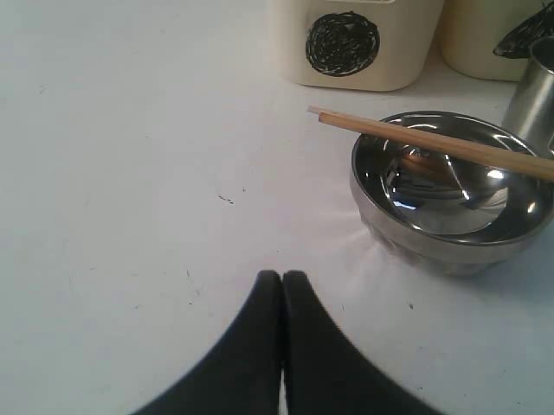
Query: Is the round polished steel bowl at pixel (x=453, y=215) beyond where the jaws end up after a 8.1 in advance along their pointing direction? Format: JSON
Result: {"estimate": false}
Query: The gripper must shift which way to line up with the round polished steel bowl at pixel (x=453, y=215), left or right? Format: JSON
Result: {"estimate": "right"}
